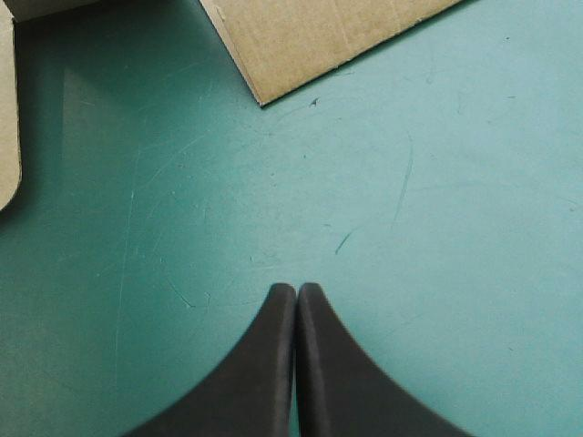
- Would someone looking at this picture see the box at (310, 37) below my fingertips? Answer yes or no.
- No.
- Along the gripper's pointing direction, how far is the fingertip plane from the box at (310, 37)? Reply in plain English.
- Moving straight along its axis, the tool tip reaches the level of the box at (310, 37) after 5.9 in.
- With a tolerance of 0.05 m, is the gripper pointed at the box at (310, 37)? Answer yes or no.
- no
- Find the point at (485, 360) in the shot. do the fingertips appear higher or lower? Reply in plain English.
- The fingertips are higher in the shot.
